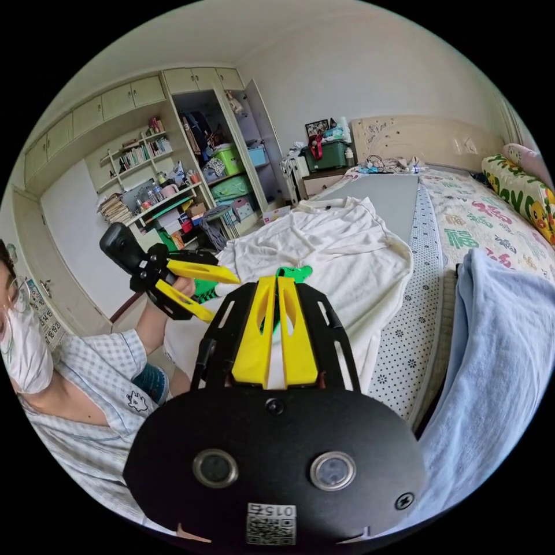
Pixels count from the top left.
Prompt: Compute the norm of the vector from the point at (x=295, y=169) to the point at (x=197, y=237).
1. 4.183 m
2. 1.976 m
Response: 2. 1.976 m

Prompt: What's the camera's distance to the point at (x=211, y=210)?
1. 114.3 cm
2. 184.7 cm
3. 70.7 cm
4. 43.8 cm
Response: 2. 184.7 cm

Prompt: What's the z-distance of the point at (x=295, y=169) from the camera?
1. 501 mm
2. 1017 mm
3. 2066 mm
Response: 3. 2066 mm

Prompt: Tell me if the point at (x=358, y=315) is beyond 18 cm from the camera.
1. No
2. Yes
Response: 2. Yes

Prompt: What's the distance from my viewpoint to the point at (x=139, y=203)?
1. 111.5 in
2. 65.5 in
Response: 2. 65.5 in

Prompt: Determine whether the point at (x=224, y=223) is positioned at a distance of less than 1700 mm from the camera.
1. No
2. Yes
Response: 1. No

